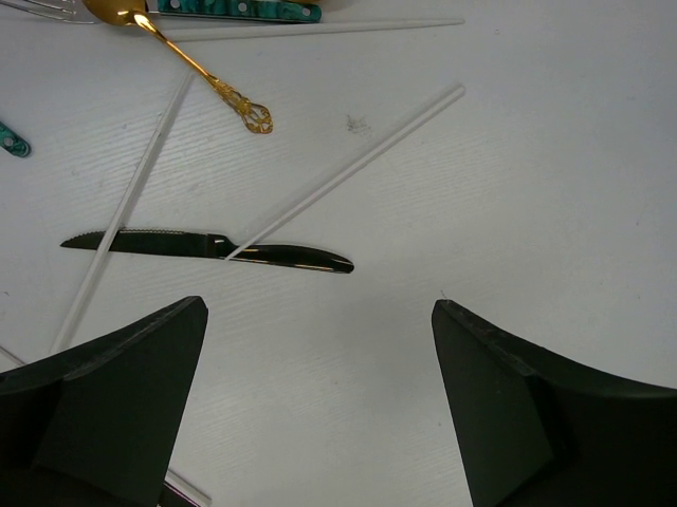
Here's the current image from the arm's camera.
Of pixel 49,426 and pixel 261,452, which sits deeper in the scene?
Pixel 261,452, by depth.
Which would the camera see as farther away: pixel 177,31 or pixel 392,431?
Probably pixel 392,431.
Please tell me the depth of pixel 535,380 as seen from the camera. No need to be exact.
Maybe 0.08 m.
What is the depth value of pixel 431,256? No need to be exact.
About 0.35 m from the camera.
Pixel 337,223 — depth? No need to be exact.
It's about 0.33 m away.
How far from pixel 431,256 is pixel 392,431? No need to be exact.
It comes to 0.16 m.
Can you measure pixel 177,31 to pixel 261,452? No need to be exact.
Looks like 0.33 m.
